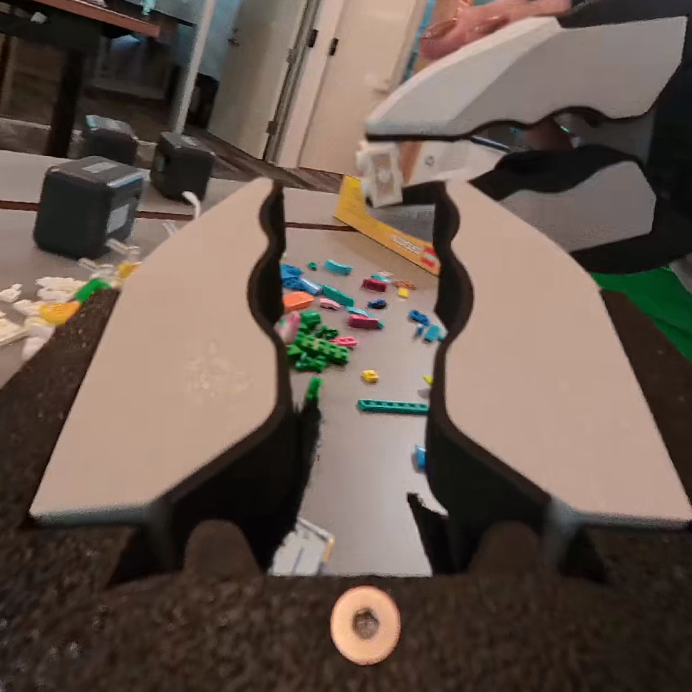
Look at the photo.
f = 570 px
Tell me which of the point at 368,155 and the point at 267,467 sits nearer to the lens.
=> the point at 267,467
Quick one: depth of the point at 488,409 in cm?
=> about 7.6 cm
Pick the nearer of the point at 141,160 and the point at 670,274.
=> the point at 670,274
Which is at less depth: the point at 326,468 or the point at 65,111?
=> the point at 326,468
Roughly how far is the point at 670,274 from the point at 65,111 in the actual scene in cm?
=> about 197.9 cm
